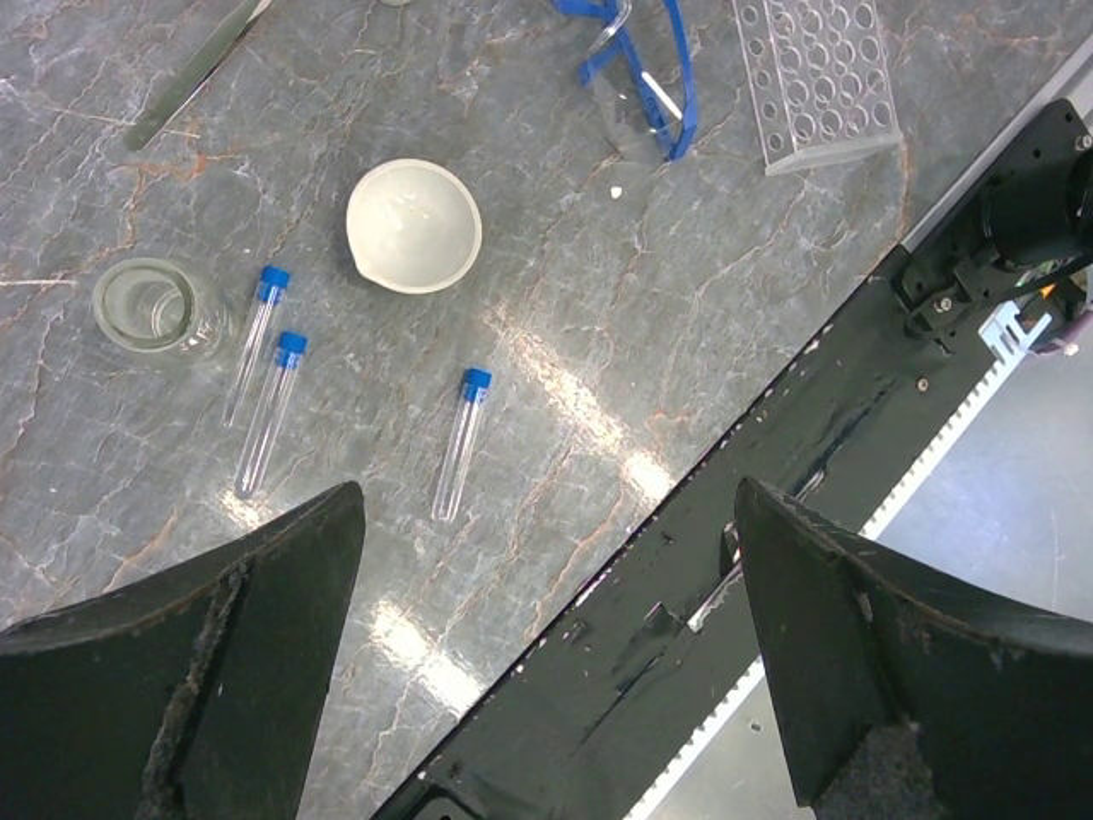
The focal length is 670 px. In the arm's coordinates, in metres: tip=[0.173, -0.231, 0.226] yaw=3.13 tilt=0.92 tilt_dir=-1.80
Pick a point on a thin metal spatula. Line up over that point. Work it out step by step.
Thin metal spatula: pixel (210, 64)
Where the gripper would land: (440, 450)
Gap right in the image ≈ -0.111 m
Gap up in the image ≈ 0.189 m
Image right, in the arm's axes = (cos(yaw), sin(yaw)) = (cos(3.13), sin(3.13)) = (-1.000, 0.012)
Image up, in the arm's axes = (-sin(yaw), cos(yaw)) = (-0.012, -1.000)
Move = gap right * image right + gap up * image up = -0.111 * (-1.000, 0.012) + 0.189 * (-0.012, -1.000) = (0.109, -0.190) m
Goal = tip + move = (0.173, -0.231) + (0.109, -0.190) = (0.282, -0.421) m
Length of the move = sqrt(0.109^2 + (-0.190)^2) = 0.219 m
Lined up already (within 0.02 m)? 0.219 >= 0.02, so no
